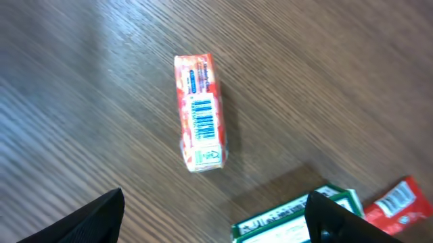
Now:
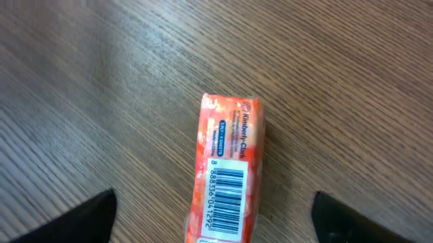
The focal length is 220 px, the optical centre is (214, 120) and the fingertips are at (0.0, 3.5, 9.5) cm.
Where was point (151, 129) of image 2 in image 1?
[132, 85]
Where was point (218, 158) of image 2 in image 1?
[194, 94]
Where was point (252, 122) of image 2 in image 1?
[209, 68]
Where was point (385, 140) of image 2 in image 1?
[297, 97]
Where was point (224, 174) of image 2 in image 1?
[199, 103]
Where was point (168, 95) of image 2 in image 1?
[147, 60]
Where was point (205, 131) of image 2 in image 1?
[181, 79]
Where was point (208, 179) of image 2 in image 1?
[190, 109]
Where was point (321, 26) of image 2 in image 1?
[261, 17]
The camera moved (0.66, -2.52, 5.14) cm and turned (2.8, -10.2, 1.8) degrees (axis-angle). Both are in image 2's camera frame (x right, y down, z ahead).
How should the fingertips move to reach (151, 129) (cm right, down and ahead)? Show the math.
In image 1: (132, 85)
Lens distortion: small
Corrected for the turn = (132, 85) rotated by (-2.8, 10.2, -1.8) degrees = (174, 99)
Shift in y = 99 - 129 = -30 px
Pixels from centre = 99 - 120 = -21 px
Depth = (focal length * move down - pixels from centre * move ahead) / shift = (220 * (-2.52) - (-21) * 5.14) / (-30) = (-554.4 - (-107.94)) / (-30) = -446.46 / (-30) = 14.9 cm
Right of the camera = (x - centre x) * depth / focal length = (151 - 214) * 14.9 / 220 = -4.3 cm
Down from the camera = (y - centre y) * depth / focal length = (129 - 120) * 14.9 / 220 = 0.6 cm
From the fingertips = (right, down, depth) - fingertips = (-4.3, 0.6, 14.9) - (0.0, 3.5, 9.5) = (-4.3, -2.9, 5.4) cm
Between the fingers? no
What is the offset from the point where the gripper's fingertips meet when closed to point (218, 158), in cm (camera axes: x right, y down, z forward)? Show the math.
In image 1: (194, 94)
Lens distortion: small
Corrected for the turn = (194, 94) rotated by (-2.8, 10.2, -1.8) degrees = (233, 105)
Shift in y = 105 - 158 = -53 px
Pixels from centre = 105 - 120 = -15 px
Depth = (focal length * move down - pixels from centre * move ahead) / shift = (220 * (-2.52) - (-15) * 5.14) / (-53) = (-554.4 - (-77.1)) / (-53) = -477.3 / (-53) = 9.0 cm
Right of the camera = (x - centre x) * depth / focal length = (218 - 214) * 9.0 / 220 = 0.2 cm
Down from the camera = (y - centre y) * depth / focal length = (158 - 120) * 9.0 / 220 = 1.6 cm
From the fingertips = (right, down, depth) - fingertips = (0.2, 1.6, 9.0) - (0.0, 3.5, 9.5) = (0.2, -1.9, -0.5) cm
Between the fingers? no
